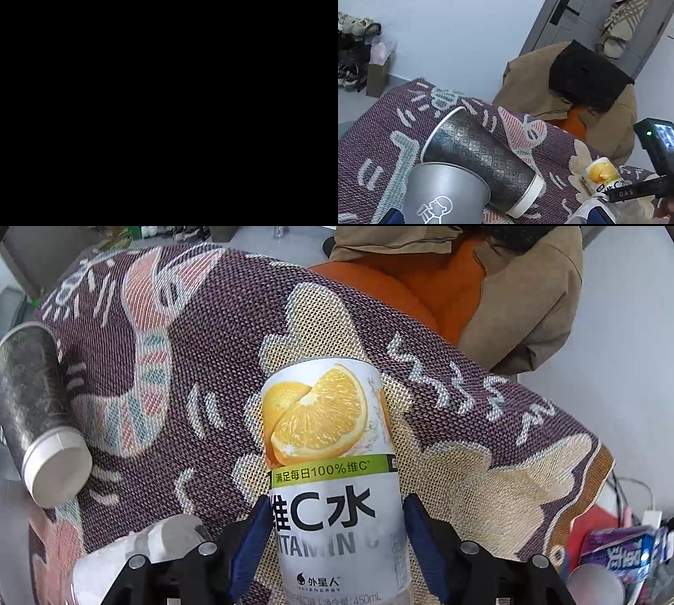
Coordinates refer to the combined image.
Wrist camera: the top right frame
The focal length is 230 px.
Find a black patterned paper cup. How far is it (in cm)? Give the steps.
Pixel: (480, 160)
Endpoints: (434, 128), (533, 202)
Size in pixels = √((533 - 434)² + (202 - 128)²) = 124 px
True size ≈ 13.6 cm
Distance = focal length · true size / size in pixels = 230 · 13.6 / 124 = 25.2 cm
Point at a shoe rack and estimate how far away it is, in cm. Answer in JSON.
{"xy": [342, 48], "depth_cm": 128.7}
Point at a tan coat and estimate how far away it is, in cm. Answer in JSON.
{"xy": [534, 82], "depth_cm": 90.5}
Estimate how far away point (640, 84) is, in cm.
144.4
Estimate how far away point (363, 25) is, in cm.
120.9
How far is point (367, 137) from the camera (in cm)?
26.5
